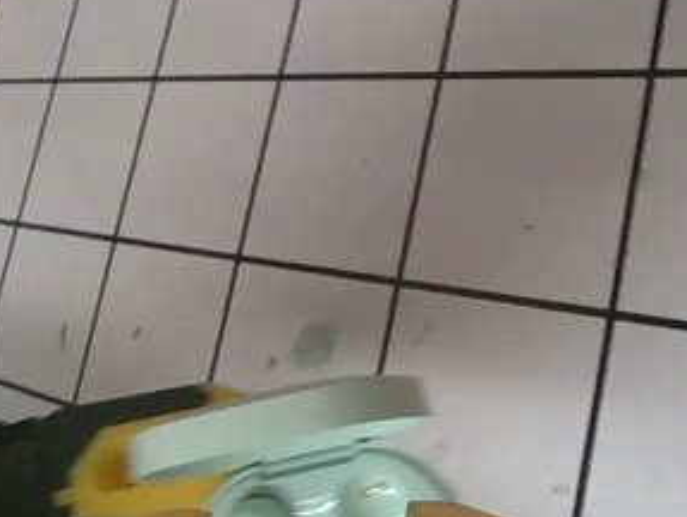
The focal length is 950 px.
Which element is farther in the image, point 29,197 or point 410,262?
point 29,197

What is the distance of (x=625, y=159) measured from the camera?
0.388m

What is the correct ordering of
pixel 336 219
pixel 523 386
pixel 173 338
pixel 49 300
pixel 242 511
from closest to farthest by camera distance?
pixel 242 511, pixel 523 386, pixel 336 219, pixel 173 338, pixel 49 300

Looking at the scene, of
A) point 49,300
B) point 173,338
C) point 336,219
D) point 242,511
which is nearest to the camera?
point 242,511

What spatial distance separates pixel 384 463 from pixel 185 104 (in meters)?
0.389

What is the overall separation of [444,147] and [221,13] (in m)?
0.183

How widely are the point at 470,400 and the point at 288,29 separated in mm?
228

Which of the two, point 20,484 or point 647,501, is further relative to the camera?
point 647,501

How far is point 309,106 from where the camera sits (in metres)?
0.490

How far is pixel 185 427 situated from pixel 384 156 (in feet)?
0.984

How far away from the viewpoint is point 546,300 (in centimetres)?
39.6

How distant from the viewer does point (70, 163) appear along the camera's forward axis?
59.4cm

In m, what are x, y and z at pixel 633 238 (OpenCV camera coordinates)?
(0.114, -0.008, 0.380)

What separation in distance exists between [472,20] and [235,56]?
0.149m

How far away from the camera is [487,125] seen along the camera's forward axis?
428 mm

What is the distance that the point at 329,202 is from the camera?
470mm

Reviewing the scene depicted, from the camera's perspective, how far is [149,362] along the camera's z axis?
51.7 centimetres

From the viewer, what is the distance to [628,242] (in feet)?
1.249

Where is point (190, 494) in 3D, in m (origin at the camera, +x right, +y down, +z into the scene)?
(-0.034, 0.051, 0.207)

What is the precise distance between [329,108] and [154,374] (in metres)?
0.172

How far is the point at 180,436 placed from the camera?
0.172m

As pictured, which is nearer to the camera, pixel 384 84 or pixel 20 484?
pixel 20 484

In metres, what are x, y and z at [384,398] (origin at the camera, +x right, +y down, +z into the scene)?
(0.007, 0.024, 0.169)
